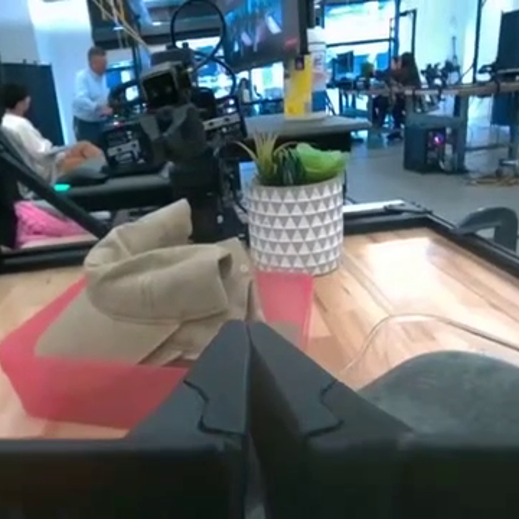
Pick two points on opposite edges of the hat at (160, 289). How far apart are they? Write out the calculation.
Real span ~ 19.8 cm
Edge pixels: (38, 340), (247, 254)
Apparent span = sqrt((247 - 38)**2 + (340 - 254)**2) = 226 px
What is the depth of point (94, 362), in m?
0.36
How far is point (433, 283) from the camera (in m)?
0.57
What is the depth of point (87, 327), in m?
0.39
